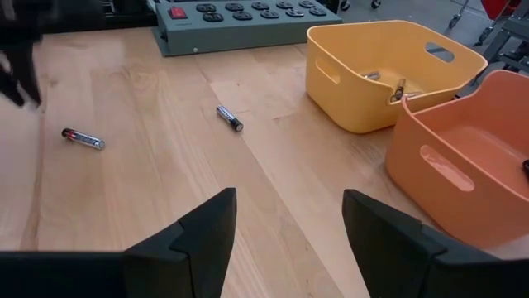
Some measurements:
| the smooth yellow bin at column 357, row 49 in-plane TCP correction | right: 0.121 m / up: 0.056 m |
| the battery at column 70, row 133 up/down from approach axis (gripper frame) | down: 0.020 m |
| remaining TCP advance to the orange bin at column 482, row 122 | 0.229 m |
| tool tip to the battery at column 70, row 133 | 0.253 m |
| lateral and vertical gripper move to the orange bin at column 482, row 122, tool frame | right: 0.260 m / down: 0.029 m |
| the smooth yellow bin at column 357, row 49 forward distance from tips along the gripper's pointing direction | 0.318 m |
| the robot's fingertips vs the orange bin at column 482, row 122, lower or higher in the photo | lower |
